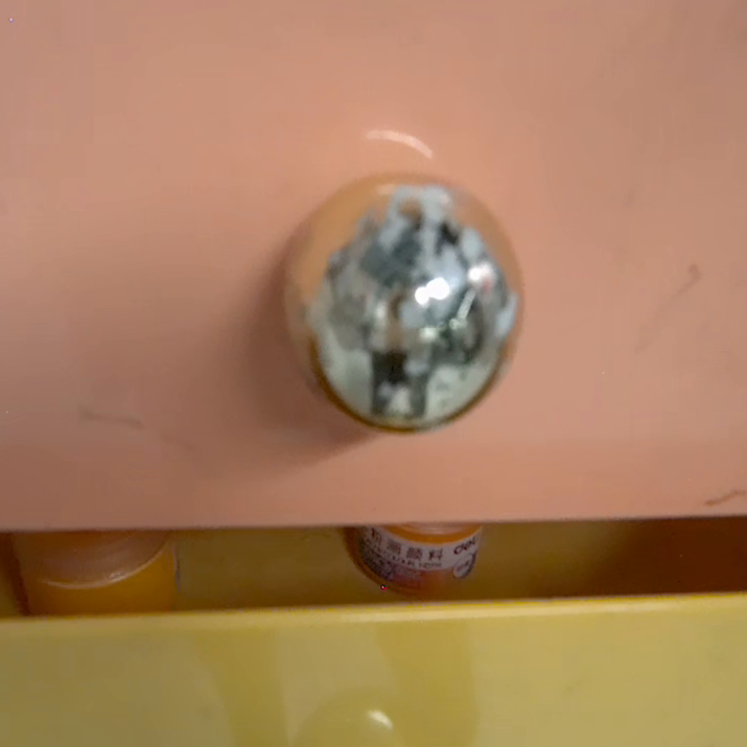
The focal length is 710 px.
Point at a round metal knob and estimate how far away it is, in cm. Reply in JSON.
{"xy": [398, 277], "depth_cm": 5.9}
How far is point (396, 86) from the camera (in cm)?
6.3
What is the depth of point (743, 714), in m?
0.101
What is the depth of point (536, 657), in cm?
8.6
